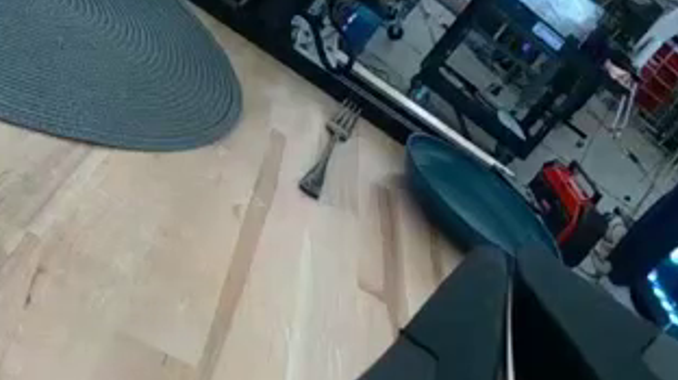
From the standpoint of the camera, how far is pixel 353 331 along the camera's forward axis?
0.43m

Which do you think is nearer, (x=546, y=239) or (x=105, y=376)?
(x=105, y=376)

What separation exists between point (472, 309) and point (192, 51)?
569 mm

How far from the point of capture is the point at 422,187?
64.8 centimetres

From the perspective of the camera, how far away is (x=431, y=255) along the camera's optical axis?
1.932 ft

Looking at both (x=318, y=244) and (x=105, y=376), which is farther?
(x=318, y=244)

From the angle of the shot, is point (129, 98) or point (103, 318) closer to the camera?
point (103, 318)

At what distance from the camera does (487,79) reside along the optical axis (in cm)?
371.8

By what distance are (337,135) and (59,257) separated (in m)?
0.36

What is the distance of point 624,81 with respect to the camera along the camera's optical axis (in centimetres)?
387.6

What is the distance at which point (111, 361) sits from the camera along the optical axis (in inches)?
12.19

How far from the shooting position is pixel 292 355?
0.38 metres

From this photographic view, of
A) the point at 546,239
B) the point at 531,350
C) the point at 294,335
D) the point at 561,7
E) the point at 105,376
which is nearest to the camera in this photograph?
the point at 531,350

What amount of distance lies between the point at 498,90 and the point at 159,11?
3.27 metres

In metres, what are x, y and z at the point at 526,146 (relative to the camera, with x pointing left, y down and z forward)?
(-1.028, -0.237, 3.731)

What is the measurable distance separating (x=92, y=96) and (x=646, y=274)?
3.58m

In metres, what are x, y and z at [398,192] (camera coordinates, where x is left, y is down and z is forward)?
(-0.058, 0.001, 0.657)

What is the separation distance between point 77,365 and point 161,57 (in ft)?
1.07

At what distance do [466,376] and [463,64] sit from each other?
3.78 meters

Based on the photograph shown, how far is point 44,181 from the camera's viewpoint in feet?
1.23

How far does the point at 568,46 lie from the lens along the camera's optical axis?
354.6cm

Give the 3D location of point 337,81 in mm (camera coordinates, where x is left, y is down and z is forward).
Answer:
(-2, -116, 753)

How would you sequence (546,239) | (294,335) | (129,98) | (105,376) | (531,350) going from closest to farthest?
(531,350) < (105,376) < (294,335) < (129,98) < (546,239)
